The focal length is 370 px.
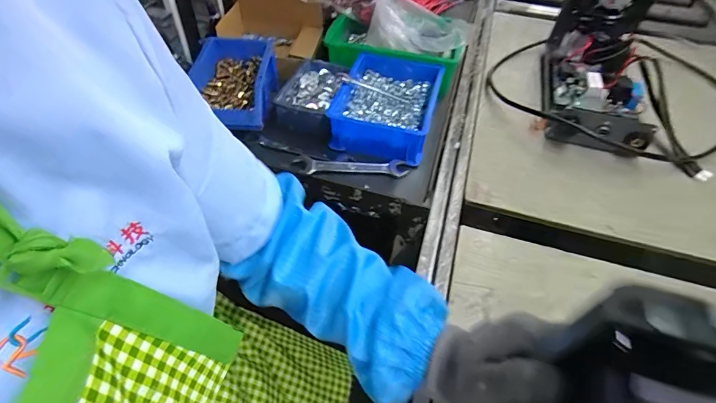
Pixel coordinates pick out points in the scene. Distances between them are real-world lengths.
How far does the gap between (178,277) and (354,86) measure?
464mm

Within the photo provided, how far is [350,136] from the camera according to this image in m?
0.559

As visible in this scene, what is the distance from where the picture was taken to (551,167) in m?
0.560

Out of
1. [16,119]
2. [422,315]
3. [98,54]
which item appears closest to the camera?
[16,119]

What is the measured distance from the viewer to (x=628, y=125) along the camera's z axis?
559 mm

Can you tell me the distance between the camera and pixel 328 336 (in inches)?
13.12

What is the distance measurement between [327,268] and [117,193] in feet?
0.596

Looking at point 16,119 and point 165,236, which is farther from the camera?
point 165,236

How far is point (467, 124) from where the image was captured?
0.654 m

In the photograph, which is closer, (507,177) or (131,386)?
(131,386)

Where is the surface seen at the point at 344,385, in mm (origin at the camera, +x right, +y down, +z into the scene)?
(-17, 242, 491)

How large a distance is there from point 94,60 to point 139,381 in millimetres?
165

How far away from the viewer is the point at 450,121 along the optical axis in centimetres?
65.8

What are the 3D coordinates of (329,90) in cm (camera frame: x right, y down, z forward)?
(-4.6, -18.5, 62.2)

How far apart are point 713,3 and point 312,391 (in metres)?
1.457

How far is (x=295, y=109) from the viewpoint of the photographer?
1.850ft

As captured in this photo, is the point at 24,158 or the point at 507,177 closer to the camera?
the point at 24,158

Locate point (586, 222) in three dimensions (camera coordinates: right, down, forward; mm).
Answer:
(309, 29, 507)

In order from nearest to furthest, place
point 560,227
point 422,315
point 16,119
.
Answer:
point 16,119 → point 422,315 → point 560,227

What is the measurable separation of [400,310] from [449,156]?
1.155 feet

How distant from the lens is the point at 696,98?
2.450 feet

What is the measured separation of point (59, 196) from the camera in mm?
172

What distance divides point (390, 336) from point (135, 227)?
19.8 centimetres
